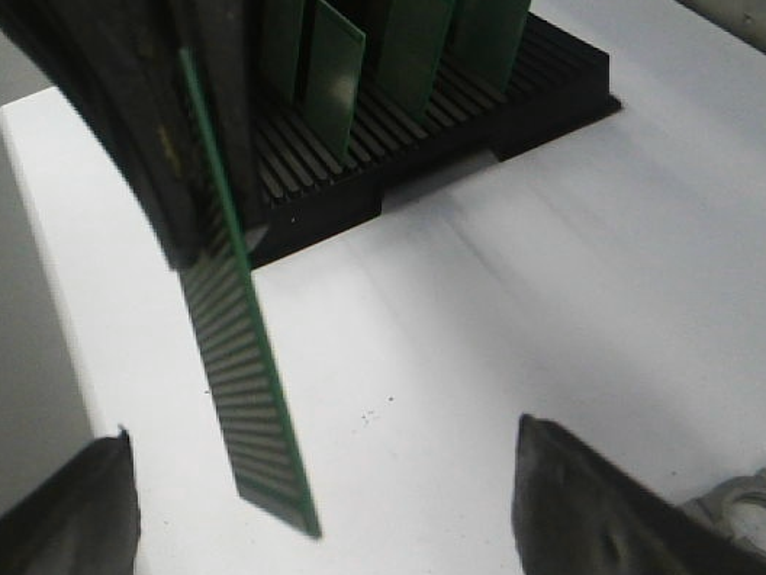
Should you shift left or right to be lined up with the green perforated board at (422, 3)?
Answer: right
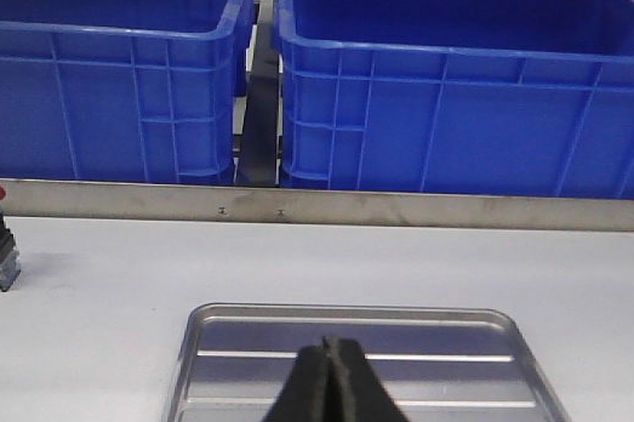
Should you shift left or right to be lined up with the silver tray at (461, 371)?
Answer: right
